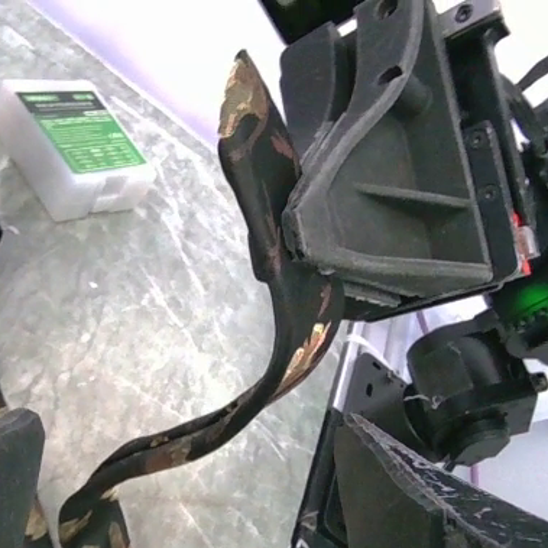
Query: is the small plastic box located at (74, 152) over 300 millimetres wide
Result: No.
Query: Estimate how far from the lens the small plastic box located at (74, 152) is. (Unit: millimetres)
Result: 453 millimetres.
